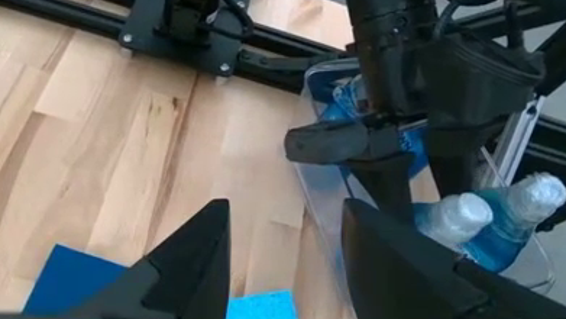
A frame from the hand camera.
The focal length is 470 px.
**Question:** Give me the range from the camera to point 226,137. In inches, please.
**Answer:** 19.0 inches

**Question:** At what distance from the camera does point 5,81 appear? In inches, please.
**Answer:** 17.0 inches

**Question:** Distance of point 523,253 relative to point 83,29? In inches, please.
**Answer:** 18.8 inches

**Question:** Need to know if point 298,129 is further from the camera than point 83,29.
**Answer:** no

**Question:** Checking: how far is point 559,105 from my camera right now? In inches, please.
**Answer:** 87.2 inches

